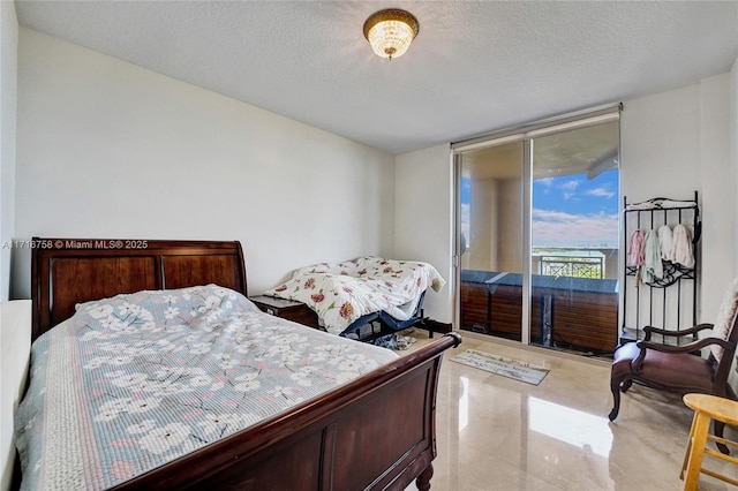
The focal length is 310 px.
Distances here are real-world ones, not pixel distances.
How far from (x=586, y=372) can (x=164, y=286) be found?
3.83m

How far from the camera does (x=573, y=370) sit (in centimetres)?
302

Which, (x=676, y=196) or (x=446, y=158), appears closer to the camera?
(x=676, y=196)

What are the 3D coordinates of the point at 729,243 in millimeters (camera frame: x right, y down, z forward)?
(2828, -14, 2451)

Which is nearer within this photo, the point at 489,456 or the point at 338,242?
the point at 489,456

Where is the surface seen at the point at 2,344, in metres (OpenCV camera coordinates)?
(-1.02, 0.27, 0.87)

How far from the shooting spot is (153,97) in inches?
99.9

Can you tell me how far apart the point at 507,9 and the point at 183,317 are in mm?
2812

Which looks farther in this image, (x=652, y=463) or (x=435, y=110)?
(x=435, y=110)

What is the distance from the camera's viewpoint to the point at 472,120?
3463 mm

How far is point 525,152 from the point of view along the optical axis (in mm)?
3668

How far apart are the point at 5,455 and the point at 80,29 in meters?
2.52

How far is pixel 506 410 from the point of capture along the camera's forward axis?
2.30 meters

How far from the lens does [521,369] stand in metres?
3.04

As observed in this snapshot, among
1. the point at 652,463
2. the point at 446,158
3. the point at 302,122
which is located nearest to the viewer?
the point at 652,463

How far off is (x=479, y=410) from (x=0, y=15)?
12.0ft

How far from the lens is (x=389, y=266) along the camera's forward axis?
13.1 feet

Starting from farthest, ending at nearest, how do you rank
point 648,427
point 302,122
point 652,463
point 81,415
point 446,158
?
point 446,158, point 302,122, point 648,427, point 652,463, point 81,415

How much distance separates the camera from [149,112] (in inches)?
99.1

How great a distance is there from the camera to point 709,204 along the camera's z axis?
254 centimetres

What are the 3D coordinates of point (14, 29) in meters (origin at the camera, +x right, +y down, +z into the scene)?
(-2.15, -1.31, 1.89)

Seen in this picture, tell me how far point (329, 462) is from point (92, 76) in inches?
117

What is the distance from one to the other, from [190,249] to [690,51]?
4.08 metres
